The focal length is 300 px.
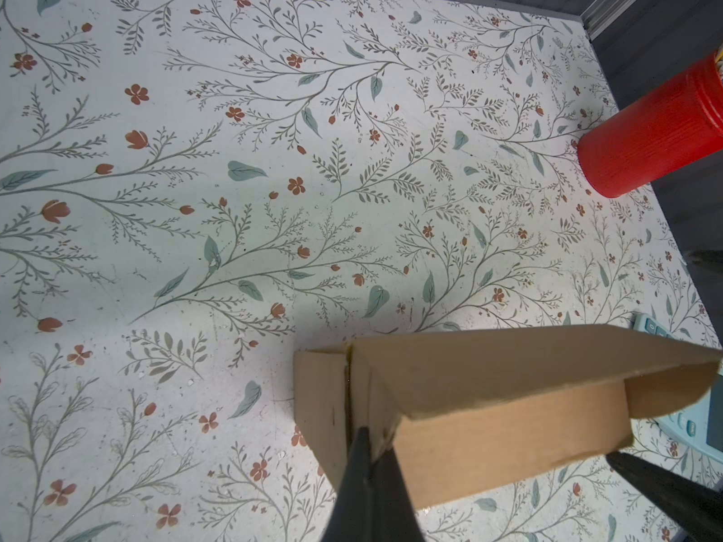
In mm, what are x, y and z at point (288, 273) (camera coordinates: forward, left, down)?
(266, 63, 3)

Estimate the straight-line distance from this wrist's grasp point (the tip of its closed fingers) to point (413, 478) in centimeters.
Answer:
2.9

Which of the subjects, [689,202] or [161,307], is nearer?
[161,307]

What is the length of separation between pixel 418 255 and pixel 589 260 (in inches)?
10.61

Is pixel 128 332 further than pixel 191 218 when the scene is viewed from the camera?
No

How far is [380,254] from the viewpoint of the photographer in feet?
0.99

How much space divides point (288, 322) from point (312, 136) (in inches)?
6.83

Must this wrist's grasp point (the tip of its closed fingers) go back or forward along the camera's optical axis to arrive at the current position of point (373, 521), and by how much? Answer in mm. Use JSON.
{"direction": "back", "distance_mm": 31}

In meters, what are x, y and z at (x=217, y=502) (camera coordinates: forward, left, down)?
(0.213, 0.099, 0.150)

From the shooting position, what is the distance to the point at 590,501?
31.9cm

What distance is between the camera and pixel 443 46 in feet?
1.32

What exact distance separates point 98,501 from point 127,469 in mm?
20

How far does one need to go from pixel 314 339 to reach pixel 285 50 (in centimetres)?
27.6

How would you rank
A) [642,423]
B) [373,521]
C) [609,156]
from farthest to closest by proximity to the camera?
[609,156] → [642,423] → [373,521]

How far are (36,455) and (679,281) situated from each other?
0.77 metres

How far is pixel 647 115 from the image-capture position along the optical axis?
1.223 ft

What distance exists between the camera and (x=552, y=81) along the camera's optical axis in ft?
1.56

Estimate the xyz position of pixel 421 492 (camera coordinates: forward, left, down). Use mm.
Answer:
(109, -22, 75)

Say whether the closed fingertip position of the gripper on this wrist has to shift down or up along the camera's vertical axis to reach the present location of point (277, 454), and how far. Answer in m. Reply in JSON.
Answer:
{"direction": "down", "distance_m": 0.079}

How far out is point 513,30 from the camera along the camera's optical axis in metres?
0.47

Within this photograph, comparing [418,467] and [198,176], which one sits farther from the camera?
[198,176]

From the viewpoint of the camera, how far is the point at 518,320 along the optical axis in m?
0.34

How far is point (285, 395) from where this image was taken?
243 mm

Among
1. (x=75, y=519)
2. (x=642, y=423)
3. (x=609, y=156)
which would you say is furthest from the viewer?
(x=609, y=156)

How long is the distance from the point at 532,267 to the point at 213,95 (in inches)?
15.14

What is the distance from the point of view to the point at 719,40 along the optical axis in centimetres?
46.2

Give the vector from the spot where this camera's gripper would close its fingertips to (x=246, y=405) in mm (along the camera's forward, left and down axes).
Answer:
(139, 89, 44)
